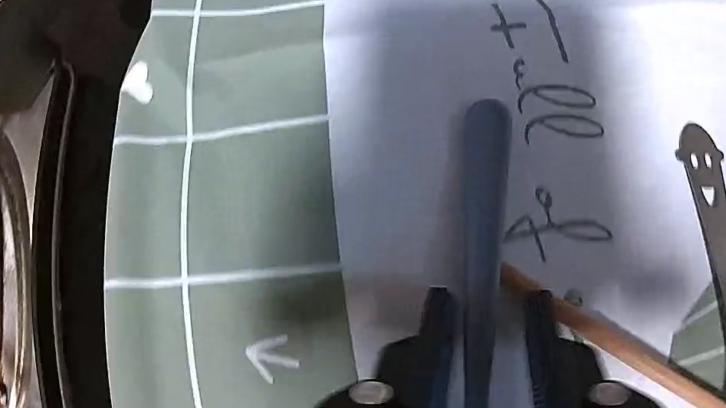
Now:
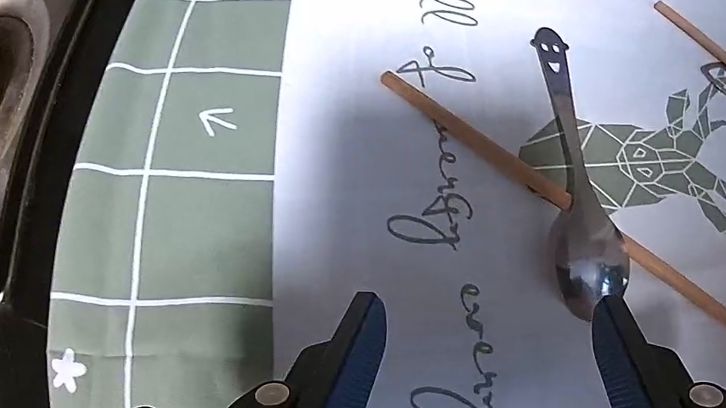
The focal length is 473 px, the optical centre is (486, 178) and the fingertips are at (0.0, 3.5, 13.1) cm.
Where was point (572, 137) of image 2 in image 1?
out of view
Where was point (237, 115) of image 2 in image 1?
[295, 347]
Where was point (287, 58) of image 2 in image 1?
[342, 237]
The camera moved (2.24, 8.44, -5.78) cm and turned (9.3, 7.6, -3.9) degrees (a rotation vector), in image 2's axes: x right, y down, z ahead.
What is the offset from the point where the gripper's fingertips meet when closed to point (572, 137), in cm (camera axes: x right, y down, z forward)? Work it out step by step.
In image 1: out of view, so can't triangulate
Depth by eye ≈ 19.1 cm
Right of the camera = (x - centre x) * depth / focal length = (572 - 486) * 19.1 / 473 = 3.5 cm
Down from the camera = (y - centre y) * depth / focal length = (137 - 178) * 19.1 / 473 = -1.7 cm
Offset = (right, down, depth) - fingertips = (3.5, -1.7, 19.1) - (0.0, 3.5, 13.1) = (3.5, -5.2, 6.0) cm
Would closing now pinch that exact spot? no
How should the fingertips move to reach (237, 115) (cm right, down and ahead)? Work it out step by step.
In image 1: (295, 347)
Lens distortion: noticeable, but triangulation still works here
With the camera's turn undone = (295, 347) rotated by (-9.3, -7.6, 3.9) degrees = (183, 438)
Disparity in y = 438 - 115 = 323 px
Pixels from centre = 438 - 178 = 260 px
Depth = (focal length * move down - pixels from centre * move ahead) / disparity = (473 * 8.44 - 260 * (-5.78)) / 323 = (3992.12 - (-1502.8)) / 323 = 5494.92 / 323 = 17.0 cm
Right of the camera ≈ -10.1 cm
Down from the camera ≈ -2.5 cm
Offset = (right, down, depth) - fingertips = (-10.1, -2.5, 17.0) - (0.0, 3.5, 13.1) = (-10.1, -6.0, 3.9) cm
Would closing now pinch that exact spot? no
